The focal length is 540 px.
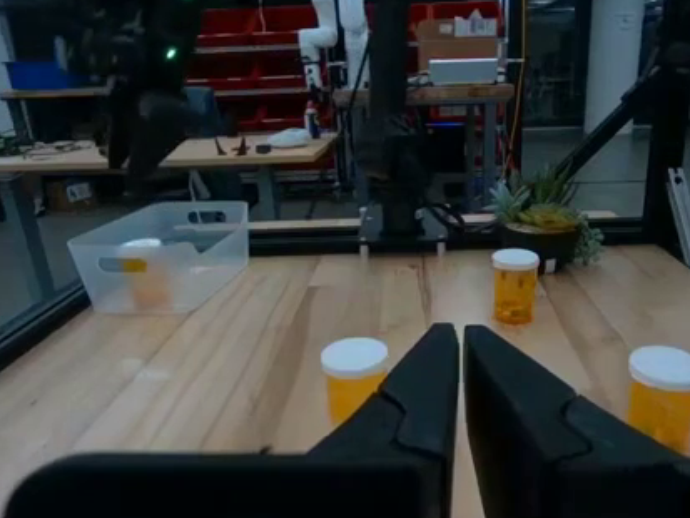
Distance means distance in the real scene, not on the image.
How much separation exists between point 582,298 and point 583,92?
14.556 ft

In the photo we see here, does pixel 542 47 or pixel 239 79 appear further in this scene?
pixel 542 47

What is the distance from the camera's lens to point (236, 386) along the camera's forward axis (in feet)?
1.537

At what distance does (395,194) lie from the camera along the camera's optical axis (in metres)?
0.747

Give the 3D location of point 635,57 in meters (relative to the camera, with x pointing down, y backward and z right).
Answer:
(-1.680, -4.197, 2.410)

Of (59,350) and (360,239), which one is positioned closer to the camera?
(59,350)

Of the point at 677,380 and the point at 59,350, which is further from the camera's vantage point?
the point at 59,350

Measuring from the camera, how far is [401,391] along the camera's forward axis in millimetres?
75

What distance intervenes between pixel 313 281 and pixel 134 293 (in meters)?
0.197

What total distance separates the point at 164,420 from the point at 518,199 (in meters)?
0.451

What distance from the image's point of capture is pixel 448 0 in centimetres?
338.7

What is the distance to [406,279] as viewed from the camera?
658mm

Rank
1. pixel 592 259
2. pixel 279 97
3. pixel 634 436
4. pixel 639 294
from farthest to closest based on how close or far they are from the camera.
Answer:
pixel 279 97 > pixel 592 259 > pixel 639 294 > pixel 634 436

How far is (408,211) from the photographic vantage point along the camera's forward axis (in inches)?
29.56

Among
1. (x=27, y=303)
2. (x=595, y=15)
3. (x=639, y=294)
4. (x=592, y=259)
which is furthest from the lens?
(x=595, y=15)

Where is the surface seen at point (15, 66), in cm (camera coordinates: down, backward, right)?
(-118.6, -359.7, -199.9)

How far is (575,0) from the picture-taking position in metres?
4.222

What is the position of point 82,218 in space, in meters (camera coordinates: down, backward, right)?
(-0.268, -3.780, -1.693)

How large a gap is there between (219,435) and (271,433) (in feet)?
0.124

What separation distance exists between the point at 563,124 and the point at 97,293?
4.565m

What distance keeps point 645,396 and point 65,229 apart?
3.771m

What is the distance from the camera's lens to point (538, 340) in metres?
0.490

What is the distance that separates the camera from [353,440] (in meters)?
0.062
